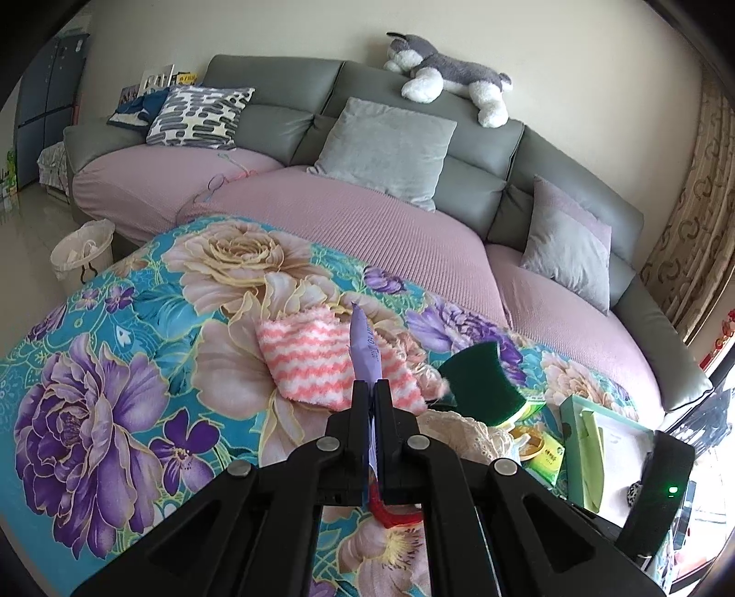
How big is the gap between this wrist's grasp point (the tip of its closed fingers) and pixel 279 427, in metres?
0.136

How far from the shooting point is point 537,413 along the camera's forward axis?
1.063ft

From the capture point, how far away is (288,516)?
4.8cm

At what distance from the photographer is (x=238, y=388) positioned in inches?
9.24

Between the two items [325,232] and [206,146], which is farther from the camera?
[206,146]

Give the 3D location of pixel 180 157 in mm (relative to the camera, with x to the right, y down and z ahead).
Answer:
(-599, -511, 656)

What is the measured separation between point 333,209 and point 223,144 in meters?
0.654

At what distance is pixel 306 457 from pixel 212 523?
33mm

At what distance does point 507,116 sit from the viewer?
2.503 ft

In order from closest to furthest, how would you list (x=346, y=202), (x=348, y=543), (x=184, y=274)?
1. (x=348, y=543)
2. (x=184, y=274)
3. (x=346, y=202)

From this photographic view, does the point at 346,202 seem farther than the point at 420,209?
No

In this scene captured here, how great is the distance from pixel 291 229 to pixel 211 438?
0.397 m

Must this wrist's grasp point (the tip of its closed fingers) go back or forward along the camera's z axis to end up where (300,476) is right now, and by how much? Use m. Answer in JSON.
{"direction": "back", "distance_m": 0.069}

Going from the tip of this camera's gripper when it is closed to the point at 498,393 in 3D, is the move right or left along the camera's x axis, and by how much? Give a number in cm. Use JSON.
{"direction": "right", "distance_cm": 13.2}

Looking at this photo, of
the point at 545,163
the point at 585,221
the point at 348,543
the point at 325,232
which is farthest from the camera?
the point at 545,163

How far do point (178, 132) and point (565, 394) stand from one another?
1342 millimetres

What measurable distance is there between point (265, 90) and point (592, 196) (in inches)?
57.50

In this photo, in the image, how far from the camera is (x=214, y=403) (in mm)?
214

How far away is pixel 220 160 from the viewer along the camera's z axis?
27.90 inches

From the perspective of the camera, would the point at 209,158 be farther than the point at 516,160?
No

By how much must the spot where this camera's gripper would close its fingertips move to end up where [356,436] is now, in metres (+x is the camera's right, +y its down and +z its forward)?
(-0.003, 0.002, -0.050)

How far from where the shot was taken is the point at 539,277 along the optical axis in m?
0.725

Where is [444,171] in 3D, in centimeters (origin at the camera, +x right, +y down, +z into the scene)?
(27.1, -50.4, 86.1)

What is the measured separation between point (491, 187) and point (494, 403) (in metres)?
0.908

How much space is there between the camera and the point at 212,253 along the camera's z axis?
35.2 cm

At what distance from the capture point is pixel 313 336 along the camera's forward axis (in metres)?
0.278

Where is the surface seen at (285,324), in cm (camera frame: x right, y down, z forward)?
(-8.2, 0.9, 28.2)
